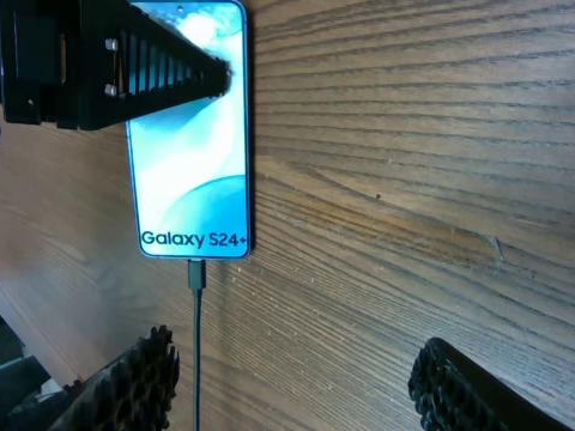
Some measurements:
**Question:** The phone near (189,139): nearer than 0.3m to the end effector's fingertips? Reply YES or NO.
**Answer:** YES

